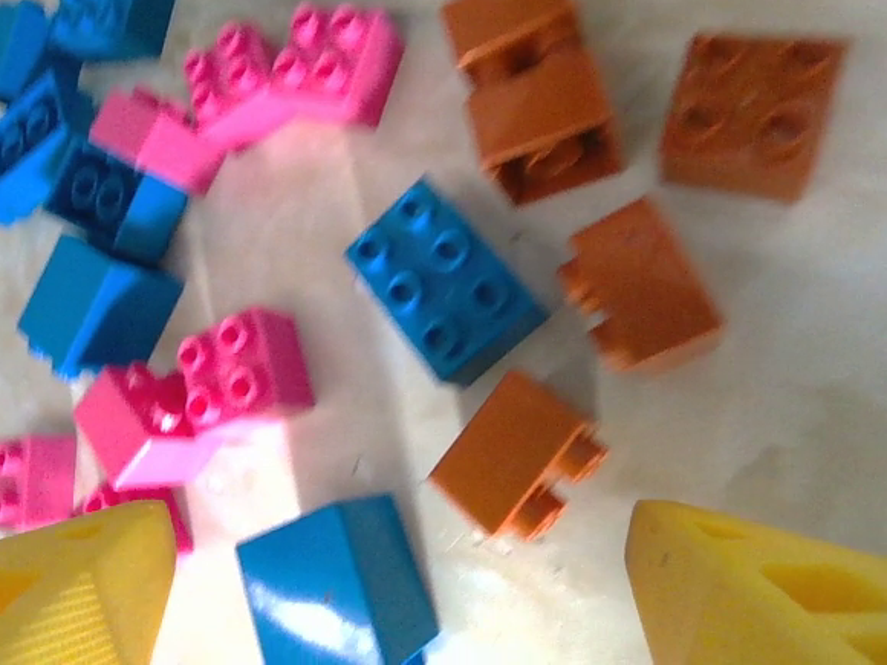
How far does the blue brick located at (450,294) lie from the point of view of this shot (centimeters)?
15.1 centimeters.
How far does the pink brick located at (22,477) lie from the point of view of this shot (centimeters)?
20.7 centimeters.
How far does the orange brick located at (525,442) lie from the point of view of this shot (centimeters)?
12.6 centimeters.
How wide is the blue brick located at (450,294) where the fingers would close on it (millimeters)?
30 millimeters.
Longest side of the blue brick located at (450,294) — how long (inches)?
1.9 inches.
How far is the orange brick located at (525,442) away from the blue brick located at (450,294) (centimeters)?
4.3 centimeters.
